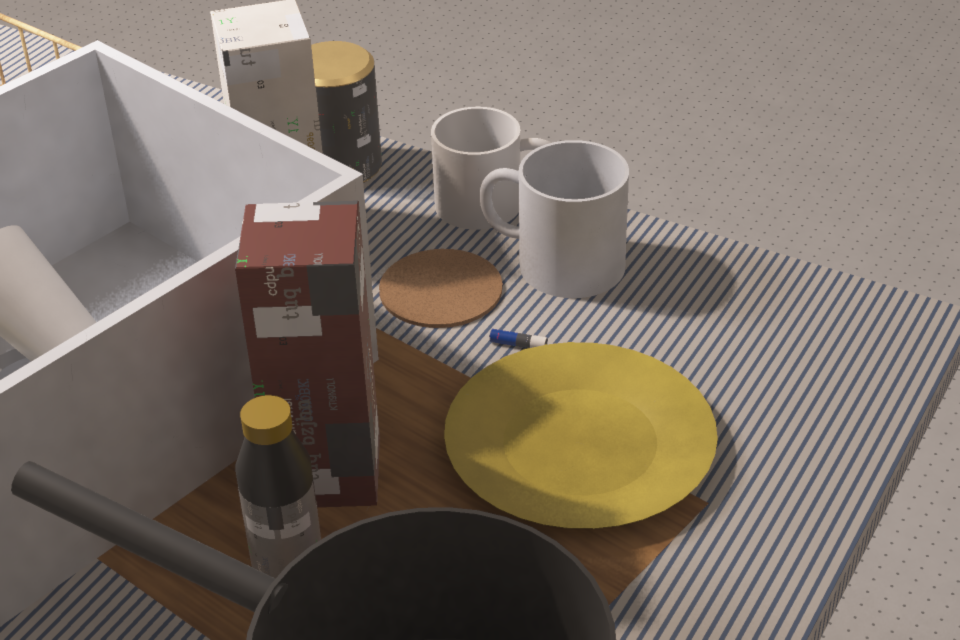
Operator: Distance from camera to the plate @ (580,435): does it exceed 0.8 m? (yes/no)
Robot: Yes.
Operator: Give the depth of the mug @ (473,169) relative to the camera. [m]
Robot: 1.305
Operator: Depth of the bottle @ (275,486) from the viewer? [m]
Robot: 0.964
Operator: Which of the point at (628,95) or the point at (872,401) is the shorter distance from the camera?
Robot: point at (872,401)
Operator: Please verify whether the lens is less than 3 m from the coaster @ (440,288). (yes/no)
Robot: Yes.
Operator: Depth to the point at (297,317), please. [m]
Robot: 0.985
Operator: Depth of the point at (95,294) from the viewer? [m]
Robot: 1.280
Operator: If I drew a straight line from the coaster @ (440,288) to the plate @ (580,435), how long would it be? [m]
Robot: 0.204
